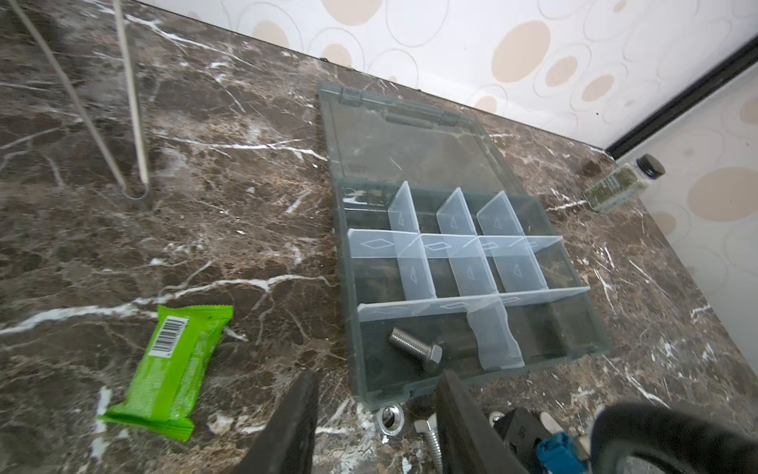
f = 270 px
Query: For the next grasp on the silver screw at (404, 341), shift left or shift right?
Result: Right
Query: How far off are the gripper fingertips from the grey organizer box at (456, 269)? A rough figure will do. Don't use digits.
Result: Two hundred forty-eight millimetres
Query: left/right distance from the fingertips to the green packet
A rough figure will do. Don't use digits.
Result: Left by one hundred forty millimetres
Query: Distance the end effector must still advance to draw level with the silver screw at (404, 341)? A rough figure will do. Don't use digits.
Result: One hundred twenty-three millimetres
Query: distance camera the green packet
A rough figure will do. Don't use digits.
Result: One hundred seventy-seven millimetres
